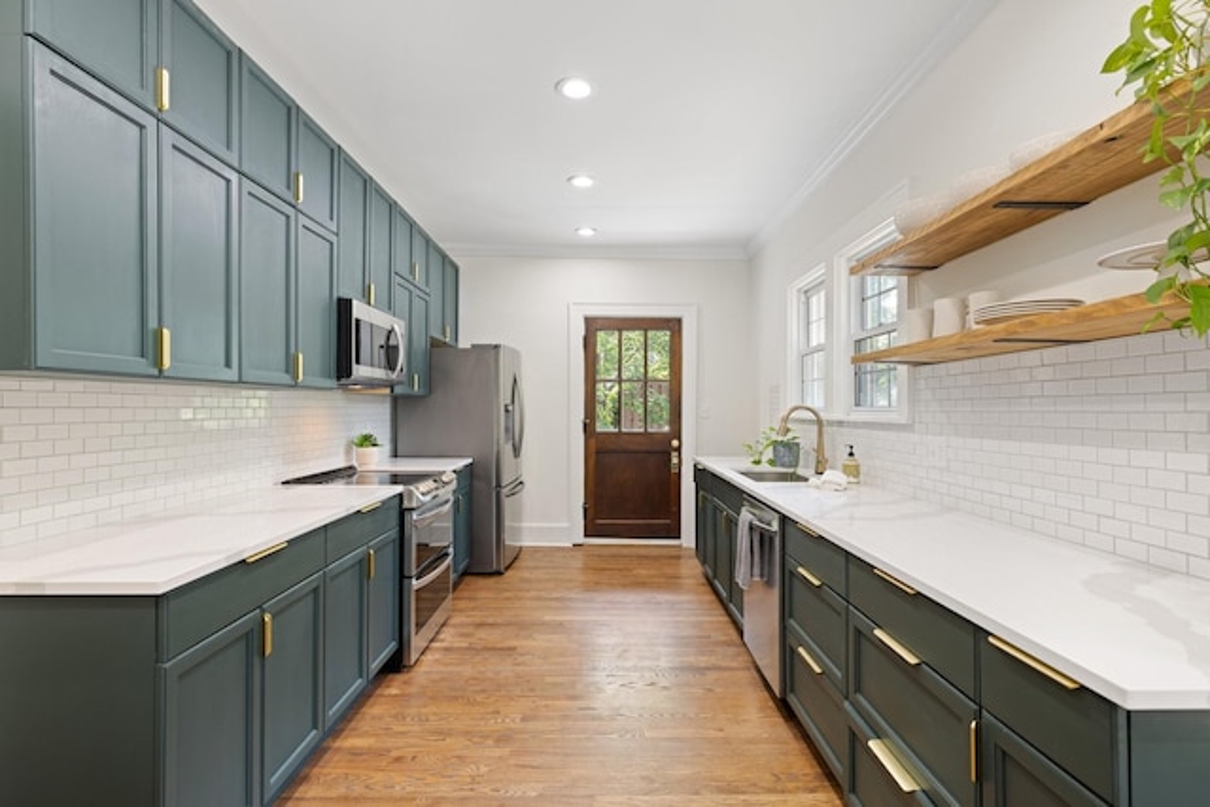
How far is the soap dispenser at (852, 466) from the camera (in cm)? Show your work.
Endpoints: (851, 444), (851, 482)
Real size ≈ 19.3 cm
Apparent size = 482 - 444 = 38 px
Focal length ≈ 620 px
Depth = focal length × real size / apparent size = 620 × 19.3 / 38 = 314.9 cm
